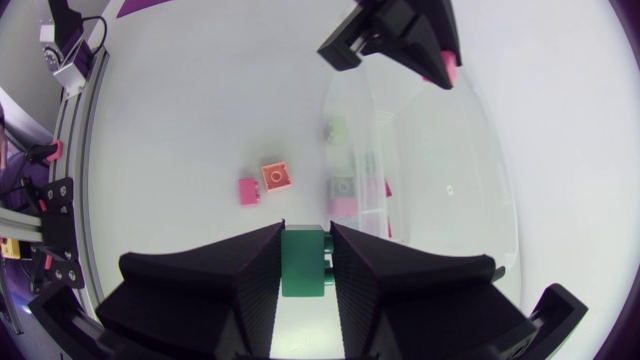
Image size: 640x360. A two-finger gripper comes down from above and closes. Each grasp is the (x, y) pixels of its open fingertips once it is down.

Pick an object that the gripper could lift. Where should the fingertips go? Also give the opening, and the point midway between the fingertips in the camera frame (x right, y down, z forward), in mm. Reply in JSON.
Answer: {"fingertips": [[232, 197], [265, 193]], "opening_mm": 43, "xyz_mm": [-79, 34, 281]}

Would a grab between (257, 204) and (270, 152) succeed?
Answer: No

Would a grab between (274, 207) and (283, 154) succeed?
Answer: Yes

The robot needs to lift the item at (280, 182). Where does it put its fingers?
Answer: [[266, 153], [284, 207]]

